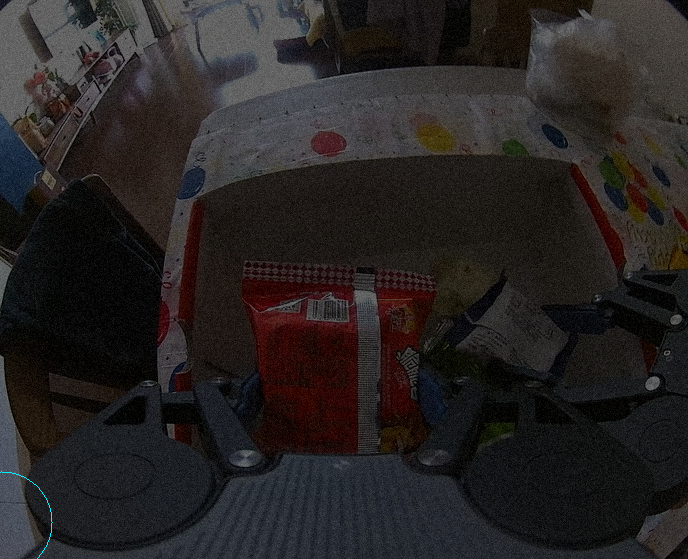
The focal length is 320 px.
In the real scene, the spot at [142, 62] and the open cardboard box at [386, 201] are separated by 415.0 centimetres, point to point.
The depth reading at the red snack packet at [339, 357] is 13.2 centimetres.
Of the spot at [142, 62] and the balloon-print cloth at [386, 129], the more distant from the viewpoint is the spot at [142, 62].
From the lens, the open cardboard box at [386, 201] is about 22.5 centimetres away.
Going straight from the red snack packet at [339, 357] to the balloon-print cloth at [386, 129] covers 32.4 centimetres.
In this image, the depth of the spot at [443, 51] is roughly 147.2 centimetres.
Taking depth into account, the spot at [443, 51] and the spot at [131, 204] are 199.1 centimetres apart.
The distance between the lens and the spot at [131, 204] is 144.0 centimetres.
